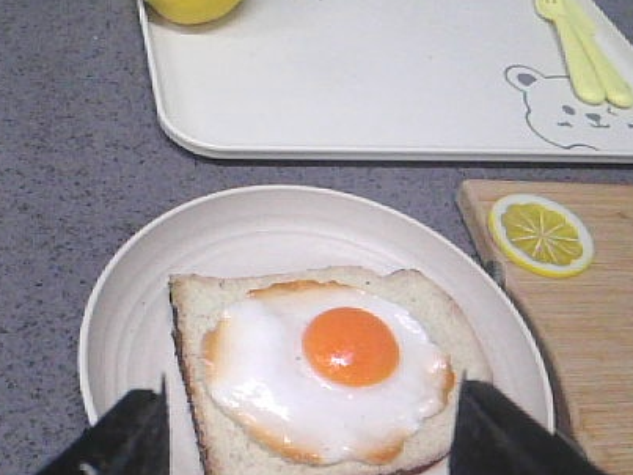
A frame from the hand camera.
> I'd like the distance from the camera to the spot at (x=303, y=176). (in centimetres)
43.6 cm.
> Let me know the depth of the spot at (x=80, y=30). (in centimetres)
48.0 cm.
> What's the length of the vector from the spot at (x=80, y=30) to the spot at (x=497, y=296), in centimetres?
30.1 cm.
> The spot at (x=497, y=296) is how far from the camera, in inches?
14.4 in.
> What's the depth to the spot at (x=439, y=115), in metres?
0.510 m.
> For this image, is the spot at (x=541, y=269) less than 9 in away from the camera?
No.
